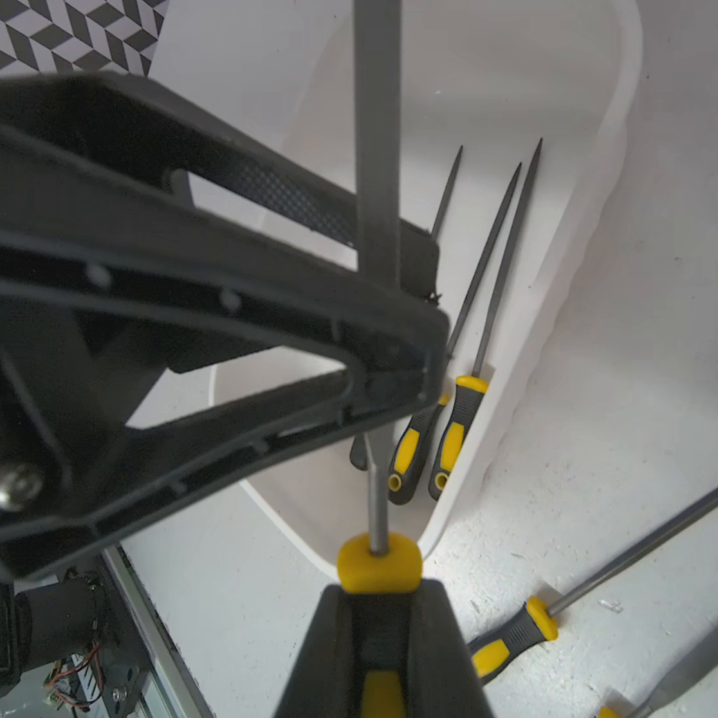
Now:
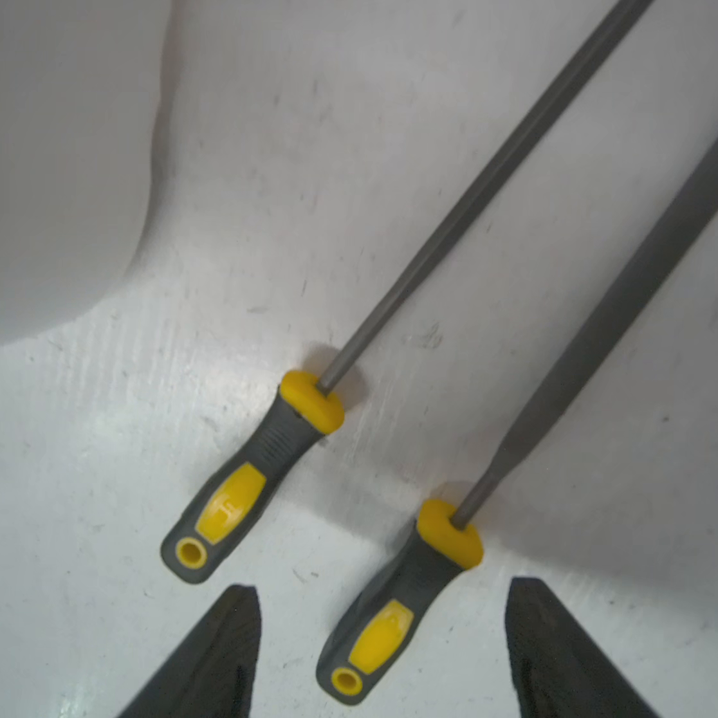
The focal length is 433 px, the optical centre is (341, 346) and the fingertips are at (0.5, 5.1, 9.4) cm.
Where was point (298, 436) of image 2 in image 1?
[533, 636]
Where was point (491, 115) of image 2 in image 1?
[658, 506]
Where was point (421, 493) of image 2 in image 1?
[599, 701]
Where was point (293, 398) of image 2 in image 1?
[533, 613]
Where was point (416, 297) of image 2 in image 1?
[609, 582]
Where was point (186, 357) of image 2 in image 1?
[471, 565]
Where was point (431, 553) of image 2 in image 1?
out of view
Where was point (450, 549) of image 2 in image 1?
out of view
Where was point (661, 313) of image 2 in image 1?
out of view
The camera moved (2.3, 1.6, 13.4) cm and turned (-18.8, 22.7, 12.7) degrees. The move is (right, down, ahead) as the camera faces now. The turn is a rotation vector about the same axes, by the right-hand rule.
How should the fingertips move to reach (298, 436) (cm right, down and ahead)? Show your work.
In image 1: (533, 636)
Lens distortion: small, but non-square pixels can throw off triangulation
Depth by eye ≈ 9.8 cm
Right of the camera = (x − centre x) × depth ÷ focal length = (298 − 341) × 9.8 ÷ 433 = -1.0 cm
Down from the camera = (y − centre y) × depth ÷ focal length = (436 − 346) × 9.8 ÷ 433 = 2.0 cm
From the fingertips = (right, down, depth) − fingertips = (-1.0, 2.0, 9.8) − (0.5, 5.1, 9.4) = (-1.5, -3.1, 0.4) cm
Between the fingers? no
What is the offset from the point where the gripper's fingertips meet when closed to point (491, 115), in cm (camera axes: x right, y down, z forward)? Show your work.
In image 1: (658, 506)
Lens distortion: small, but non-square pixels can throw off triangulation
Depth by eye ≈ 8.3 cm
Right of the camera ≈ 2.9 cm
Down from the camera ≈ -4.1 cm
From the fingertips = (right, down, depth) − fingertips = (2.9, -4.1, 8.3) − (0.5, 5.1, 9.4) = (2.4, -9.2, -1.1) cm
Between the fingers? no
